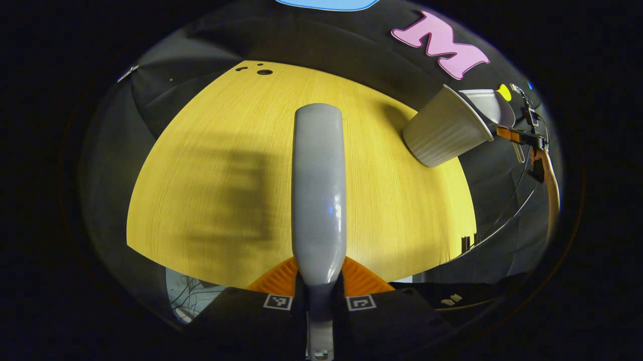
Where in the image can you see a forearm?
[551,191]

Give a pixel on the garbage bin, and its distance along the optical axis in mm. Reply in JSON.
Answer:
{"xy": [444, 133], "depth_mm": 307}

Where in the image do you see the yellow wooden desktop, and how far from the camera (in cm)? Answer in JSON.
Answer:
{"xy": [225, 165], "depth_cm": 23.5}

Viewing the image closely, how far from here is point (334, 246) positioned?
0.315ft

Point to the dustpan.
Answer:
(490, 106)

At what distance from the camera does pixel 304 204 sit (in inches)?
3.99

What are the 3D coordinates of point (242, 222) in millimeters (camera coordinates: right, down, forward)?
(-116, 65, 211)

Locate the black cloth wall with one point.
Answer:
[312, 40]

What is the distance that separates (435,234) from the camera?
1.104 feet

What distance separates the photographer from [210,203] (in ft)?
0.663

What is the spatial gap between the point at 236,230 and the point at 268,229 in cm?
4.8

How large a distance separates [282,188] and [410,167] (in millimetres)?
350

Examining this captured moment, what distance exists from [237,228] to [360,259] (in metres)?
0.212

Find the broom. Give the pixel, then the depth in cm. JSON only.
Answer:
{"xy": [319, 191], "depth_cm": 10.3}

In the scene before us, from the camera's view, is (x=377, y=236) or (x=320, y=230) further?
(x=377, y=236)

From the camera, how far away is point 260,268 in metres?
0.192

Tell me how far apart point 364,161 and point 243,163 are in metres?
0.247

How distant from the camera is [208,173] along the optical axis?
0.219 metres

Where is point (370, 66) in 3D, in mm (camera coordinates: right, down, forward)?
(182, -485, 419)

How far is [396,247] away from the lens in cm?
28.1

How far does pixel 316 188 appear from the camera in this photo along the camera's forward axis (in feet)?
0.339

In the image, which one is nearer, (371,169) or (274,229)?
(274,229)
